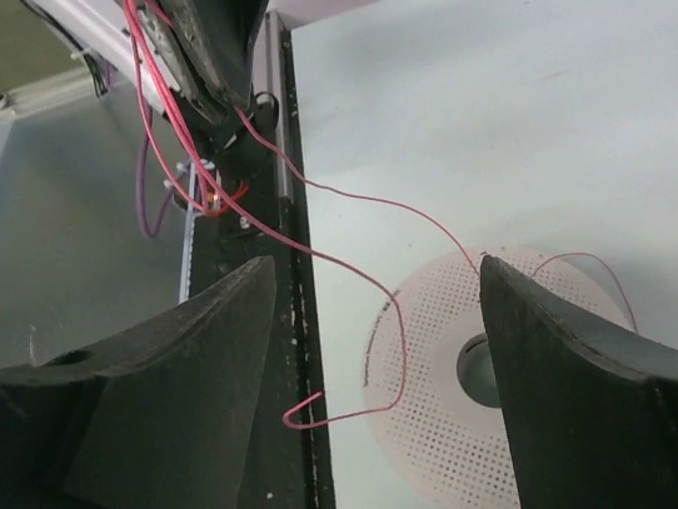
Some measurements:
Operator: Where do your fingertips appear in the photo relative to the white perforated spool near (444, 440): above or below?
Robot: Above
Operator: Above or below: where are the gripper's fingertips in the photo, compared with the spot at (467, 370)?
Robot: Above
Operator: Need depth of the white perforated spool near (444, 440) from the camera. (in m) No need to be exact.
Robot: Roughly 0.33 meters
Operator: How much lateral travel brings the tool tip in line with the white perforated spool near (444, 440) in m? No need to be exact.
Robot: Right by 0.05 meters
